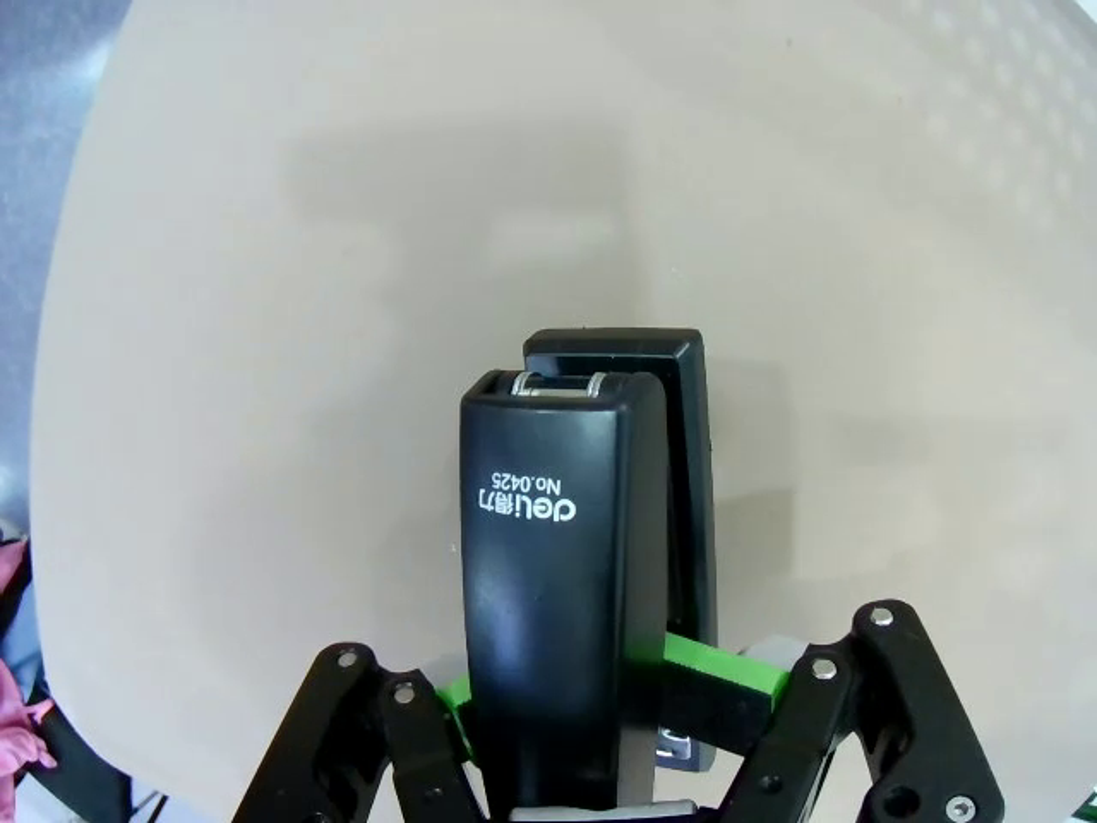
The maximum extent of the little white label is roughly 14 mm.
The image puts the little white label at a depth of 90 mm.
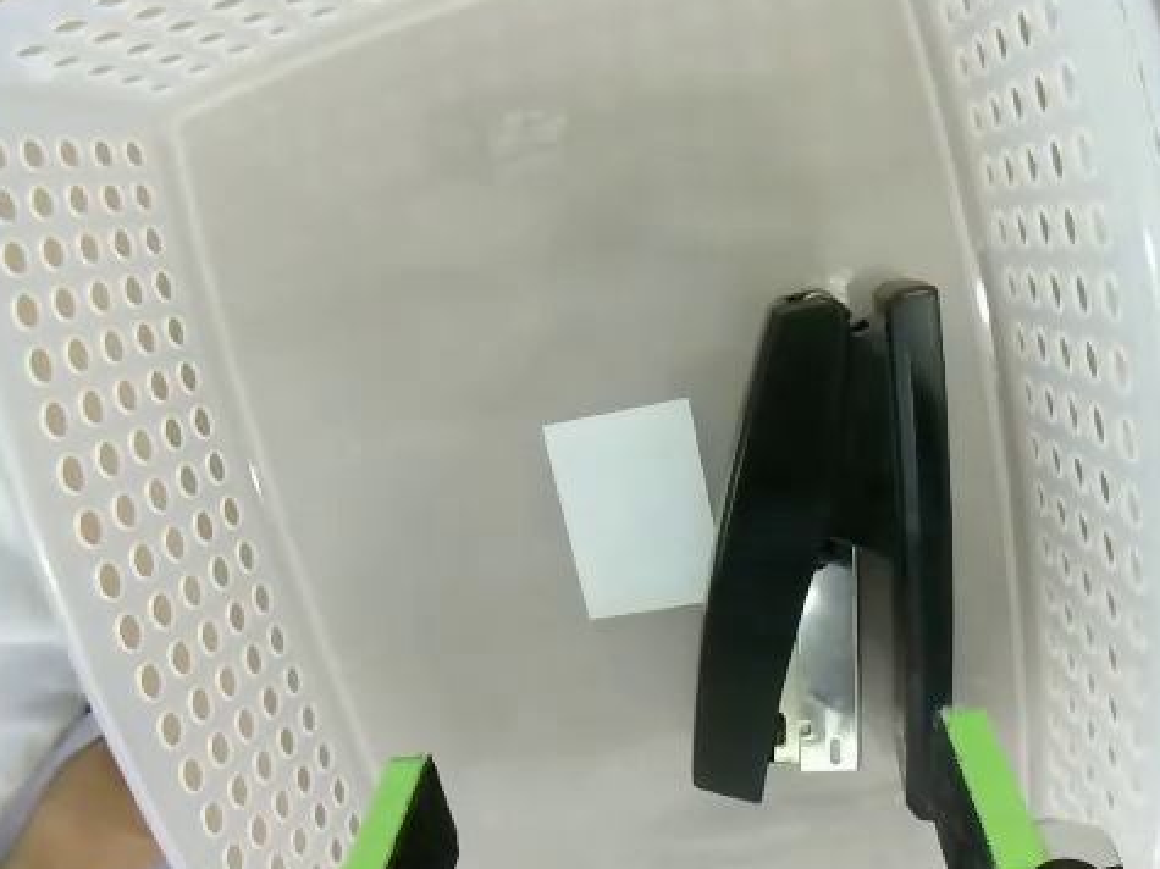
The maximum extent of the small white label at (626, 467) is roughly 49 mm.
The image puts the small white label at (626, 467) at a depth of 208 mm.
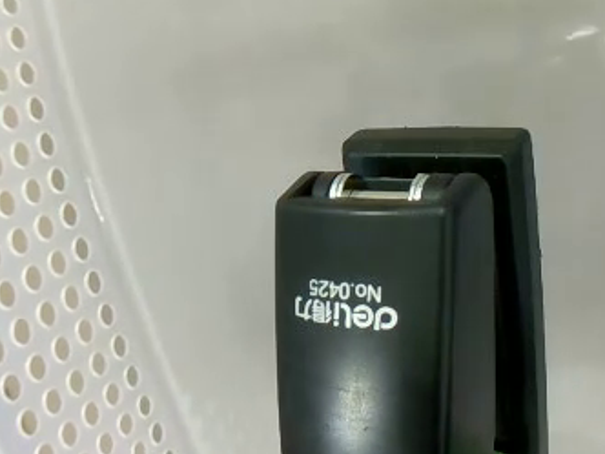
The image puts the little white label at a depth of 90 mm.
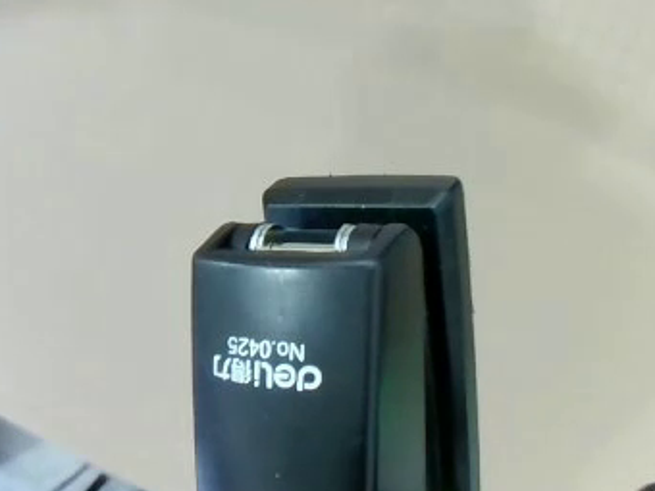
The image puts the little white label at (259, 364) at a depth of 90 mm.
